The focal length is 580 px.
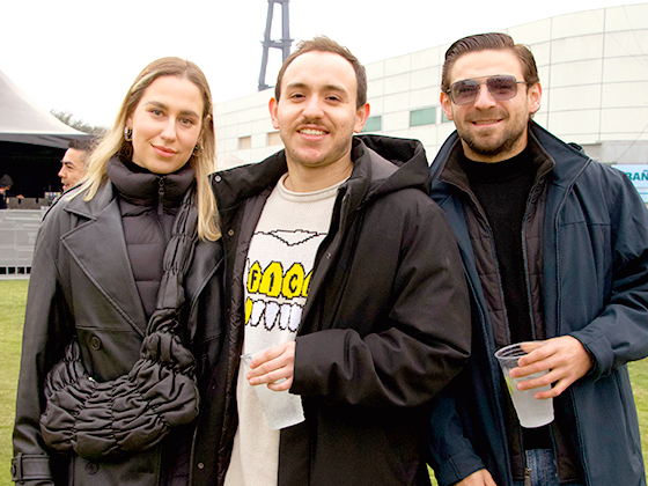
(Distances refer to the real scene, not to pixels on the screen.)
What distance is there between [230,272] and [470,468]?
1.01 m

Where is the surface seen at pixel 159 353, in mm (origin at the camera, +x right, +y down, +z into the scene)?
(-530, 356, 1899)

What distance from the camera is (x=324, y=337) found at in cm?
163

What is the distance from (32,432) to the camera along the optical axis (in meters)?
1.94

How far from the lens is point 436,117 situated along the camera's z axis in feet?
109

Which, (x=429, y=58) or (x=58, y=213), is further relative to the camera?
(x=429, y=58)

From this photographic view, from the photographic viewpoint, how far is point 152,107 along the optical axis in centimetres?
214

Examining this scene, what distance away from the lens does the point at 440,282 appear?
5.44 feet

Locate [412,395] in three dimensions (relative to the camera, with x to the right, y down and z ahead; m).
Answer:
(0.25, 0.42, 1.62)

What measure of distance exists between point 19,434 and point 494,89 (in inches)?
76.3

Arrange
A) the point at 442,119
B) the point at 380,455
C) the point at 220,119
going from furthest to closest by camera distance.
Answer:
the point at 220,119 → the point at 442,119 → the point at 380,455

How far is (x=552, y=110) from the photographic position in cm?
2877

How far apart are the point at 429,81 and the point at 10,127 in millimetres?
25649

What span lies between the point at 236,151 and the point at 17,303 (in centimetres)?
4012

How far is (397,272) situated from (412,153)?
1.71ft

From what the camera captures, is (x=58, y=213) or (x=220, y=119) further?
(x=220, y=119)

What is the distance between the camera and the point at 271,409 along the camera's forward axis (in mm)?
1710

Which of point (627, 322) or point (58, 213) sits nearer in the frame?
point (627, 322)

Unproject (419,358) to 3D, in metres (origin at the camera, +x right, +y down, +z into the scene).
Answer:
(0.26, 0.32, 1.61)

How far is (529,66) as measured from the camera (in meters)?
2.02

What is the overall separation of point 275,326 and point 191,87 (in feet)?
3.16

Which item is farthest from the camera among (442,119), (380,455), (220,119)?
(220,119)

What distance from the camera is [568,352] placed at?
5.44ft
